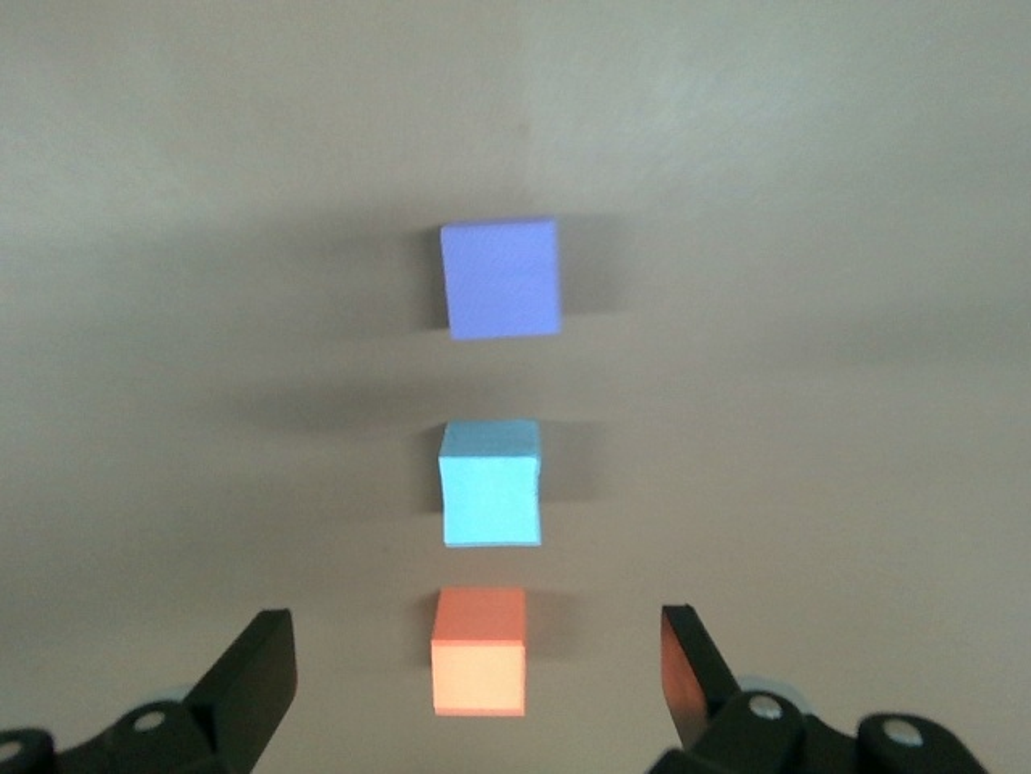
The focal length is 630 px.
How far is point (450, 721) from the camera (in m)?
0.51
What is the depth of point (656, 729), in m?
0.52
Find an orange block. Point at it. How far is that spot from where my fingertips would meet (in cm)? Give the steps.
Where the fingertips would meet: at (478, 616), depth ≈ 16.4 cm
Orange block: at (480, 621), depth ≈ 43.6 cm
Ahead = object depth - fingertip depth = 43.6 - 16.4 = 27.2 cm
Right of the fingertips ≈ -1.6 cm
Down from the fingertips ≈ 10.3 cm
Total distance = √(ahead² + right² + down²) = √(27.2² + (-1.6)² + 10.3²) = 29.1 cm
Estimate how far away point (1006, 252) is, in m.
0.39
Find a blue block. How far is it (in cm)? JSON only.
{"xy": [488, 458], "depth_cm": 37.2}
